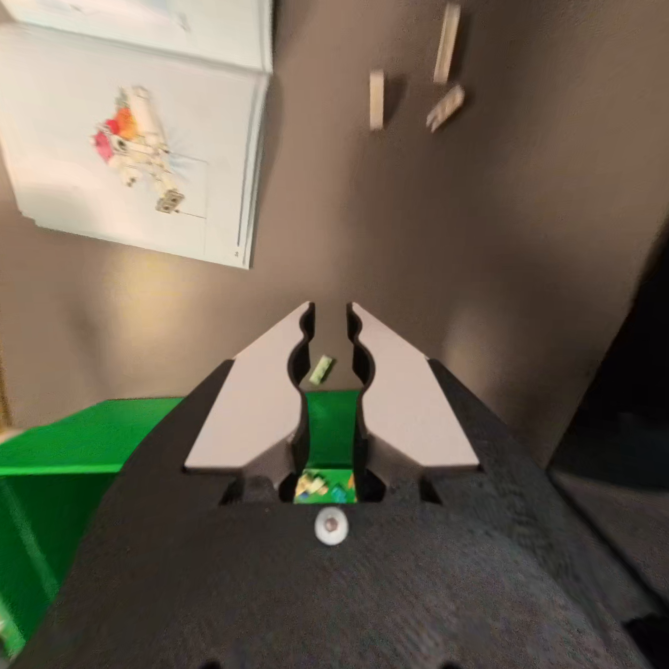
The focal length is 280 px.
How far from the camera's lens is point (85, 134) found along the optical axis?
18.6 cm

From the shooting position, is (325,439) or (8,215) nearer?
(325,439)

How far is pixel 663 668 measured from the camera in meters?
0.222

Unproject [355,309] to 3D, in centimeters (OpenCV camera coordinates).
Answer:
(0.9, -1.1, 12.8)

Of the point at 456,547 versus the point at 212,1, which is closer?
the point at 456,547

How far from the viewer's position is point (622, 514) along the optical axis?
822 mm

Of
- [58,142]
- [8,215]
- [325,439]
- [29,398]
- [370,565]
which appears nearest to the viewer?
[370,565]

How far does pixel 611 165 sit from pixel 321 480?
0.308m

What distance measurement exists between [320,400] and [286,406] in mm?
143

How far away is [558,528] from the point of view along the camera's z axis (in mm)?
54

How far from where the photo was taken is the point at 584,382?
0.213 meters

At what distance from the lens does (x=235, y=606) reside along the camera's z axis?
1.62 inches

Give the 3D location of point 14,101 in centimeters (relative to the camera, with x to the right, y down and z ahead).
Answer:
(-20.7, -15.1, 18.2)

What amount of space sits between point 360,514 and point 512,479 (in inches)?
1.39

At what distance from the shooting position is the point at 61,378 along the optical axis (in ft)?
0.833

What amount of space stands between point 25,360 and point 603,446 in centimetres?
61.3

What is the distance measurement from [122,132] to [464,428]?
0.260 metres

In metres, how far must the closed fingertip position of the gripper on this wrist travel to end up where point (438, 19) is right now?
0.185

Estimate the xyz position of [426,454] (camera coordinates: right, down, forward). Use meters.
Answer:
(0.022, 0.028, 0.066)

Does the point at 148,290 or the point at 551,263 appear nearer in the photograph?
the point at 551,263

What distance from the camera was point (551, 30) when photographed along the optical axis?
16.4 cm

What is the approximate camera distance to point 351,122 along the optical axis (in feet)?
0.606

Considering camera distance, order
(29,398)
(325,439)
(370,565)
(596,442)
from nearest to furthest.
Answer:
1. (370,565)
2. (325,439)
3. (29,398)
4. (596,442)

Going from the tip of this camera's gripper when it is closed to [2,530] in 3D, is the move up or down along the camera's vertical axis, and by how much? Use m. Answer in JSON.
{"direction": "down", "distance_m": 0.137}

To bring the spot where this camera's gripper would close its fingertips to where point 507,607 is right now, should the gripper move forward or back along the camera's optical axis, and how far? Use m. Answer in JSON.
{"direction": "back", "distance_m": 0.111}

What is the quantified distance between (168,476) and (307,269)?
17.0cm

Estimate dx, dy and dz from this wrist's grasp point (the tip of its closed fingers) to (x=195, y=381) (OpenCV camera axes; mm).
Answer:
(-121, 56, 91)
